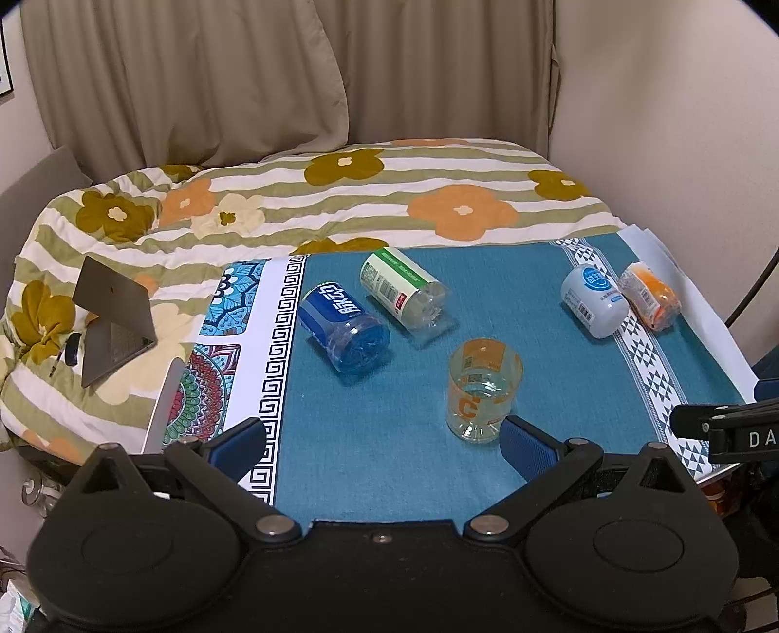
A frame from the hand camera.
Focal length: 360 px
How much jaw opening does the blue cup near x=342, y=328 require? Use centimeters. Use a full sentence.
From the image, the width of the blue cup near x=342, y=328 is estimated at 5.6 centimeters.
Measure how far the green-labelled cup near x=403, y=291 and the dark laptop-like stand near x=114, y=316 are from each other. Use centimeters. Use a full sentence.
A straight line from the green-labelled cup near x=403, y=291 to the dark laptop-like stand near x=114, y=316 would be 61.8 centimeters long.
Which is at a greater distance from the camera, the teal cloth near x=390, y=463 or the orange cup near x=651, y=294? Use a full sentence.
From the camera's viewpoint, the farther of the teal cloth near x=390, y=463 and the orange cup near x=651, y=294 is the orange cup.
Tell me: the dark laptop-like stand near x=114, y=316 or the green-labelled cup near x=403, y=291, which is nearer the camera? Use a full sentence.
Of the dark laptop-like stand near x=114, y=316 and the green-labelled cup near x=403, y=291, the shallower in depth is the green-labelled cup.
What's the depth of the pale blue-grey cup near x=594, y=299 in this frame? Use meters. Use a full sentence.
The pale blue-grey cup near x=594, y=299 appears at a camera distance of 0.360 meters.
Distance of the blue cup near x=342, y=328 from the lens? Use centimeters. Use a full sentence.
The camera is separated from the blue cup near x=342, y=328 by 34.1 centimeters.
